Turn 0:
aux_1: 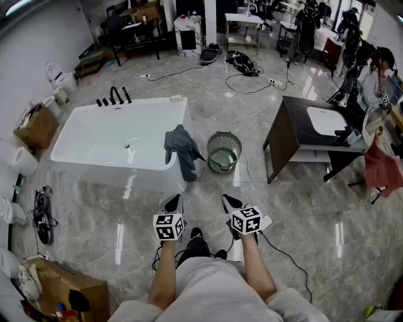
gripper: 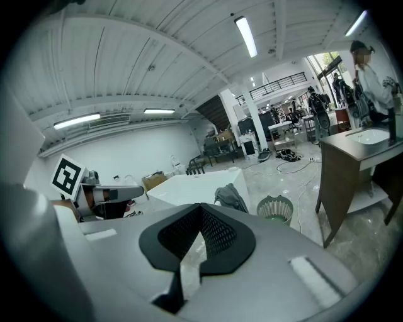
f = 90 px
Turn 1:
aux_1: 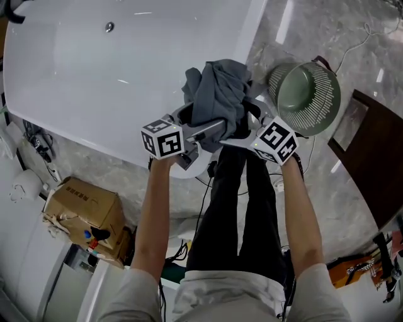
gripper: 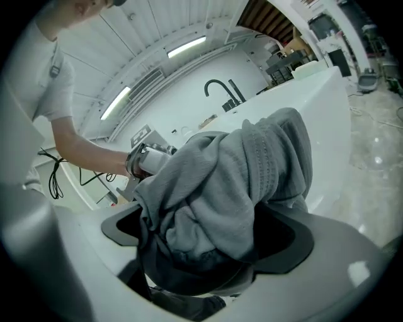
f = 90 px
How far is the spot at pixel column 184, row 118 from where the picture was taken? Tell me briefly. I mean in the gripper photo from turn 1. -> Estimated at 3.14 meters.
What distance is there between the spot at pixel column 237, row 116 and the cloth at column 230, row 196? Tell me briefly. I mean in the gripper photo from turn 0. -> approx 4.22 meters
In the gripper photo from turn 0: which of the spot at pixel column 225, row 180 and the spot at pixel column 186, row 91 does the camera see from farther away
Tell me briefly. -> That's the spot at pixel column 186, row 91.
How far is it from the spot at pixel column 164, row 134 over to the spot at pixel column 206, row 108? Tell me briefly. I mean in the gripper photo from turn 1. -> Around 1.73 meters.
